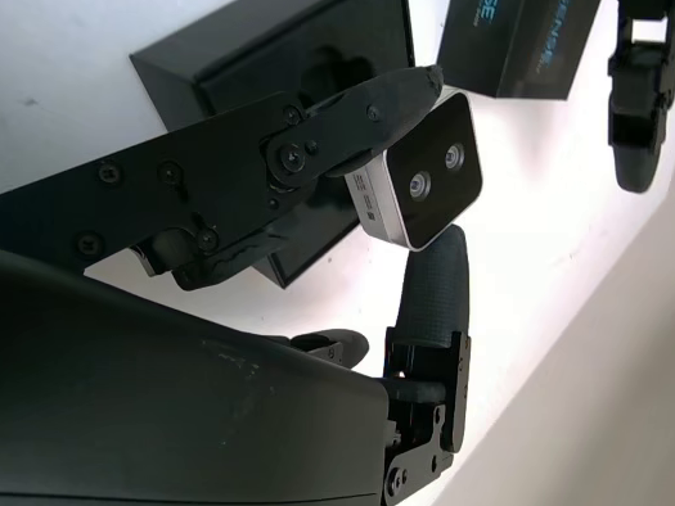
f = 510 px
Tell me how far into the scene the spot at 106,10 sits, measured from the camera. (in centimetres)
Roughly 14.9 cm.
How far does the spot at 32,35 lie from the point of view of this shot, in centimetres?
14.0 cm, roughly.
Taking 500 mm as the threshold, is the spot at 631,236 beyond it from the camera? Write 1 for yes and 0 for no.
1
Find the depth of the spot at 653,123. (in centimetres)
Looks like 25.8 cm.
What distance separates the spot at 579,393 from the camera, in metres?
About 0.890 m from the camera.
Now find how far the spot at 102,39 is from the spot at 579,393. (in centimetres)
I get 94.9 cm.
